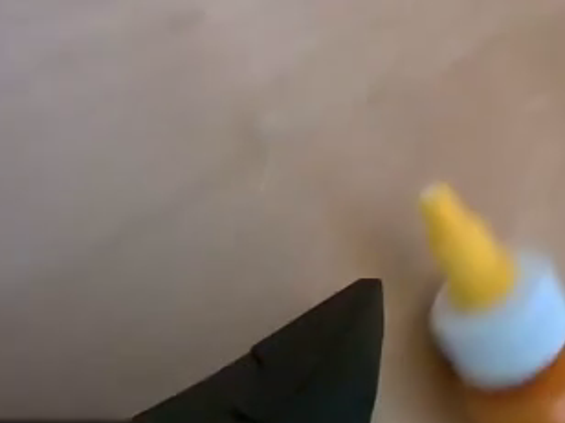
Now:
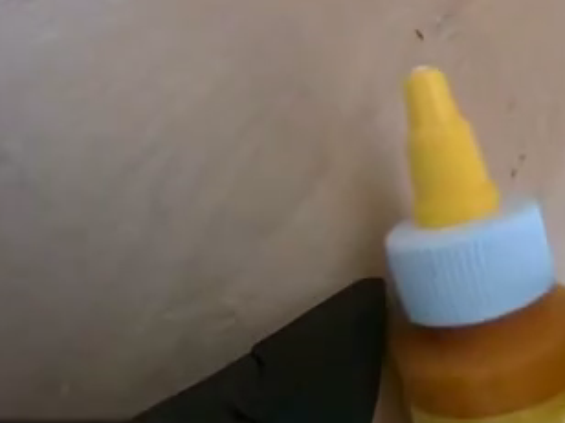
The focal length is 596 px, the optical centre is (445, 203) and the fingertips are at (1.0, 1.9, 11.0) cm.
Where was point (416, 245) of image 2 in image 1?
[462, 329]
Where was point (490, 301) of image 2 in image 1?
[529, 360]
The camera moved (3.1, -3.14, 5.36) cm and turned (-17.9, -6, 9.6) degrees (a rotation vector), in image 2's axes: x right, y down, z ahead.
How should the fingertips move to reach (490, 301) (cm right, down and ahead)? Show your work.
Same point in image 1: (529, 360)
Lens distortion: small
Corrected for the turn = (529, 360) rotated by (17.9, 6, -9.6) degrees = (600, 151)
Parallax in y = 151 - 301 = -150 px
Pixels from centre = 151 - 203 = -52 px
Depth = (focal length × move down - pixels from centre × move ahead) / parallax = (596 × (-3.14) - (-52) × 5.36) / (-150) = (-1871.44 - (-278.72)) / (-150) = -1592.72 / (-150) = 10.6 cm
Right of the camera = (x - centre x) × depth / focal length = (490 - 445) × 10.6 / 596 = 0.8 cm
Down from the camera = (y - centre y) × depth / focal length = (301 - 203) × 10.6 / 596 = 1.7 cm
From the fingertips = (right, down, depth) - fingertips = (0.8, 1.7, 10.6) - (1.0, 1.9, 11.0) = (-0.2, -0.2, -0.4) cm
Between the fingers? yes
